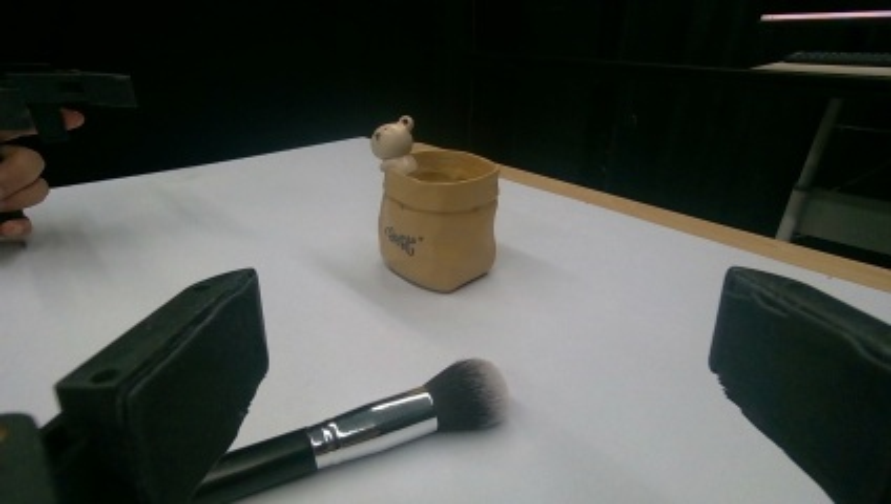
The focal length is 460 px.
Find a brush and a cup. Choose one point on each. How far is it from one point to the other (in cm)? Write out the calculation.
Brush: pixel (366, 427), depth: about 18.2 cm
Cup: pixel (438, 217), depth: about 28.0 cm
Offset in the image plane: about 9.5 cm
Depth offset = 28.0 - 18.2 = 9.8 cm
Distance = sqrt(offset in the image plane^2 + depth offset^2) = sqrt(9.5^2 + 9.8^2) = 13.6 cm
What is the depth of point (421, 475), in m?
0.182
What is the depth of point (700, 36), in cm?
180.0
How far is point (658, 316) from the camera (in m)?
0.285
